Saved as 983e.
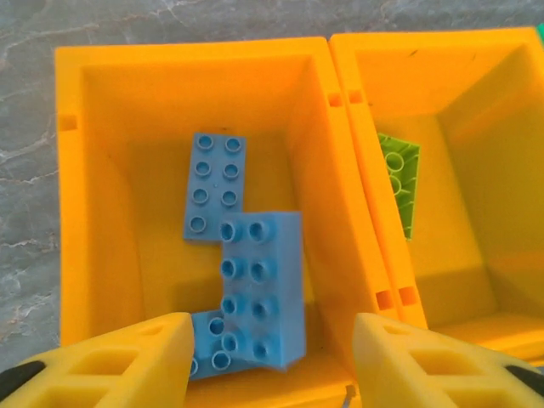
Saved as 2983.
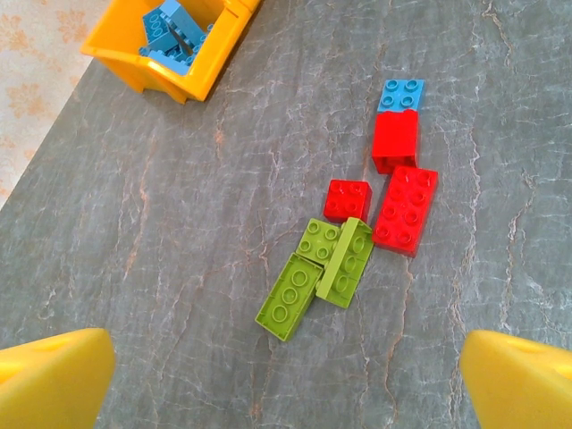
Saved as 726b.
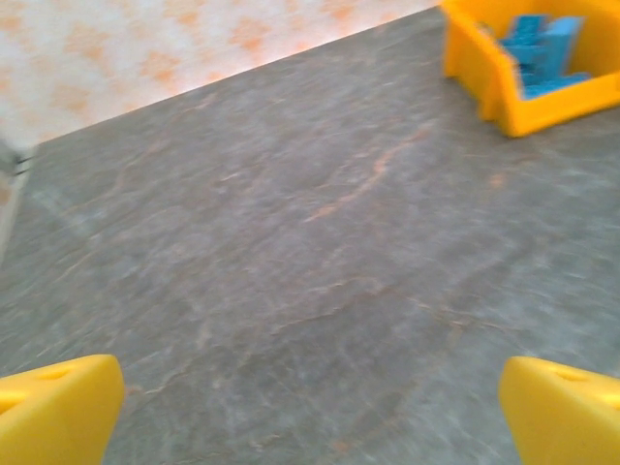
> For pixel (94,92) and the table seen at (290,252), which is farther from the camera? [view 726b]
Pixel (94,92).
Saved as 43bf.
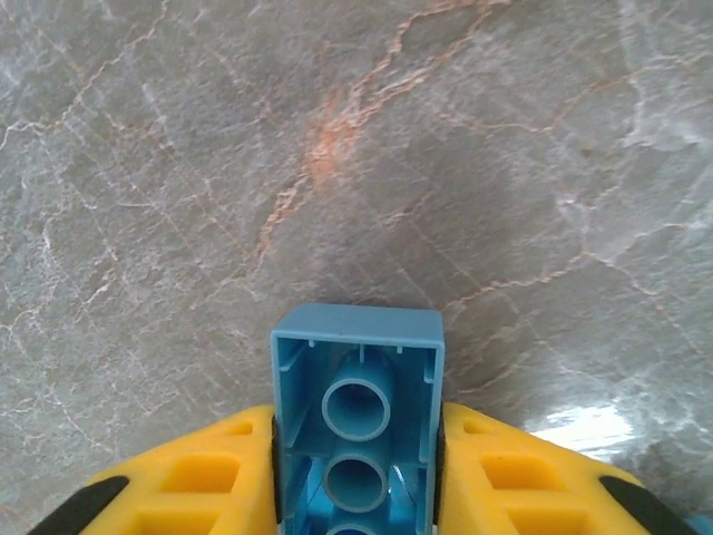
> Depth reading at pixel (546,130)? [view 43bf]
8.8 centimetres.
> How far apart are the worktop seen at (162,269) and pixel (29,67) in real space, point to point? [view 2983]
42.4 centimetres.
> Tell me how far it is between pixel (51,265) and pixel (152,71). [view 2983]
27.4 centimetres.
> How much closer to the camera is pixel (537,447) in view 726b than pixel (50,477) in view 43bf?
5.0 centimetres.
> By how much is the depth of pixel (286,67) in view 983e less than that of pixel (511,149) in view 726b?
21.9 centimetres.
